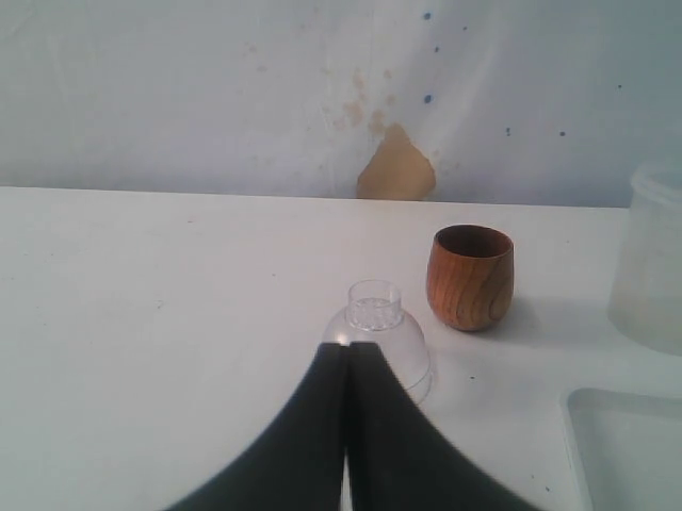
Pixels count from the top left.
Is the wooden cup small enough across to fit a 16 cm opening? Answer: Yes
camera to the wooden cup distance pls
Give it in cm. Leave out the unit. Answer: 43.6
